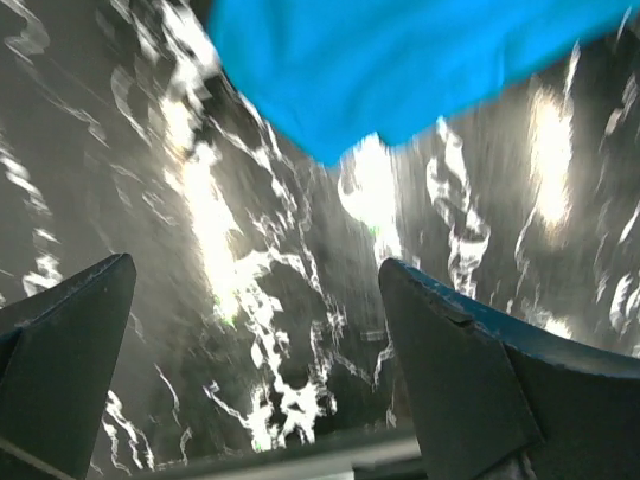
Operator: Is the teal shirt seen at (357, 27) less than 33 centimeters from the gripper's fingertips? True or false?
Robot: true
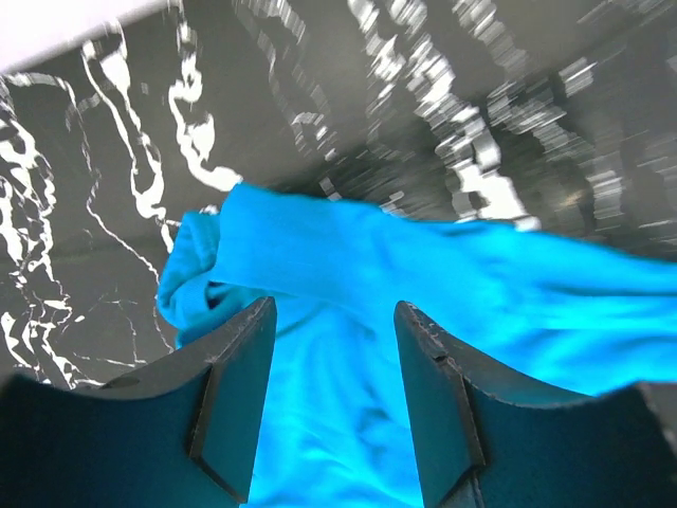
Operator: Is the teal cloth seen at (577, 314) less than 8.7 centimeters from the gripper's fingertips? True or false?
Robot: false
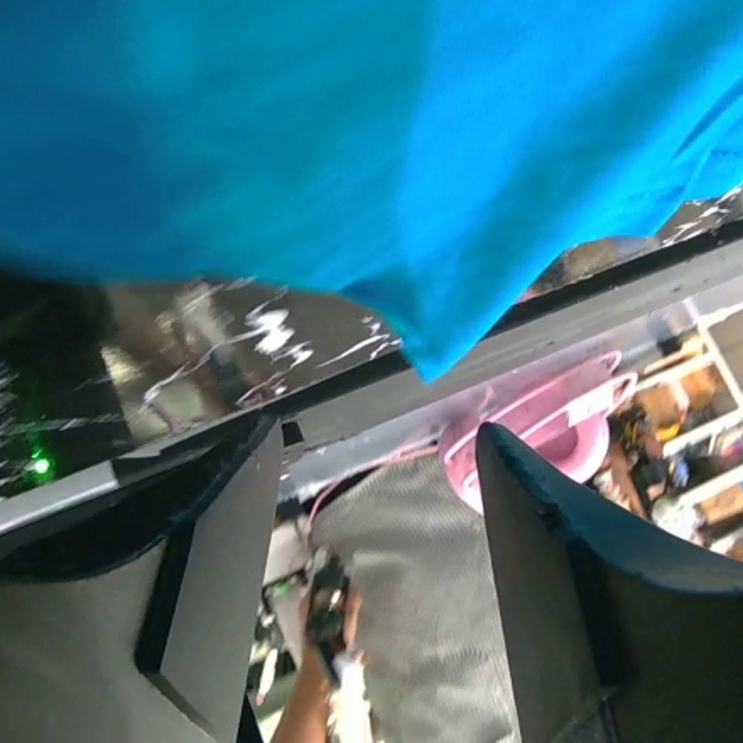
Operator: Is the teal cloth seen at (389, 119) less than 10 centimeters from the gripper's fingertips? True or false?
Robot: true
